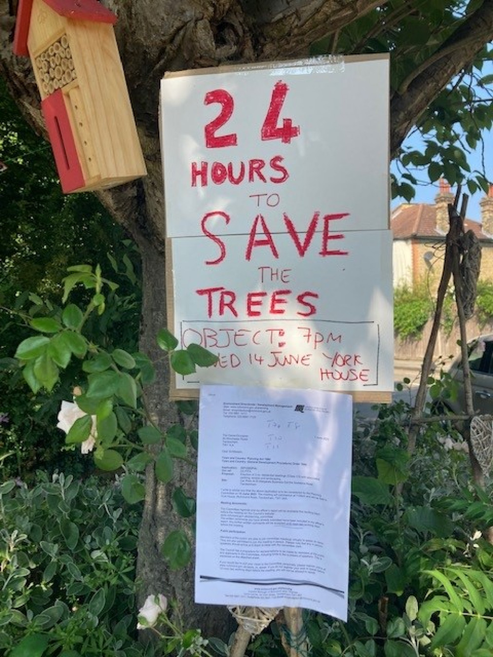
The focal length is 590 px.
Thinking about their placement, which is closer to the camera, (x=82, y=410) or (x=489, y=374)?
(x=82, y=410)

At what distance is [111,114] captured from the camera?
1141 millimetres

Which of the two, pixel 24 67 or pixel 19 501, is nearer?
pixel 24 67

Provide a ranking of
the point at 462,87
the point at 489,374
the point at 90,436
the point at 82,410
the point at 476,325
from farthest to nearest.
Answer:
the point at 476,325, the point at 489,374, the point at 462,87, the point at 90,436, the point at 82,410

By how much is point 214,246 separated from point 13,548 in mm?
1039

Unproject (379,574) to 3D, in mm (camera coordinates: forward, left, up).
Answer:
(1598, -362, -671)

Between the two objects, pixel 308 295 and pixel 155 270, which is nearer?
pixel 308 295

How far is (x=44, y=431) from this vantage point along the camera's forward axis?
3.48 metres

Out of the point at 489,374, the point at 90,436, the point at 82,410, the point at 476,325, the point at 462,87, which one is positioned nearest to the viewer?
the point at 82,410

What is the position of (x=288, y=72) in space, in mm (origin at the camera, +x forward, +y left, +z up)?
(1145, -81, 499)

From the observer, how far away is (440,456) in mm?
2473

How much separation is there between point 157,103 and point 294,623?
4.18 ft

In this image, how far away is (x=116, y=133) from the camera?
44.8 inches

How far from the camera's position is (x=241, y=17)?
4.65 feet

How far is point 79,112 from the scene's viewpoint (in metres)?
1.14

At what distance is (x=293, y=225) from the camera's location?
3.84 feet

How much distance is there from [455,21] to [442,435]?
1.73 metres

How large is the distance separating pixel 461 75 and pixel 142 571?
2296mm

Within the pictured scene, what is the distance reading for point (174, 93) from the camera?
1199 millimetres

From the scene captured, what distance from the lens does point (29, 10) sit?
3.99ft

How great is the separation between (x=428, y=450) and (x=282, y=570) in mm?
1492

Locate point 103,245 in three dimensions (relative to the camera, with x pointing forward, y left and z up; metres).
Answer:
(3.05, 0.74, 0.43)

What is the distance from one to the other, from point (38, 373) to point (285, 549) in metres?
0.62
